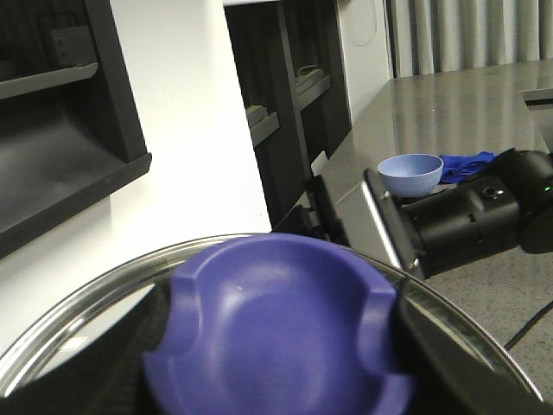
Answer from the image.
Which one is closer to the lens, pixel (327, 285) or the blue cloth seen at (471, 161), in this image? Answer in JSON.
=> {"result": "pixel (327, 285)"}
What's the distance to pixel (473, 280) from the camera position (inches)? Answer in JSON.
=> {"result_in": 27.5}
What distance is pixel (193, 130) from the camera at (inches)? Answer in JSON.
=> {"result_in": 27.2}
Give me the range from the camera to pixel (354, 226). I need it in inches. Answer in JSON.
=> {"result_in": 11.2}
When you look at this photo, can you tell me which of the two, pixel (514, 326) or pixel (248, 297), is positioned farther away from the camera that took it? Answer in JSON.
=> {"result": "pixel (514, 326)"}
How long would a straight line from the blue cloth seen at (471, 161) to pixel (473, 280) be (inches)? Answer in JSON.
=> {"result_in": 18.7}
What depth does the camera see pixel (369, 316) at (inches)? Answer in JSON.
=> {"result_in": 3.8}
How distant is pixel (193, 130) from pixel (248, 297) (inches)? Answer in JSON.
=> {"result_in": 24.2}
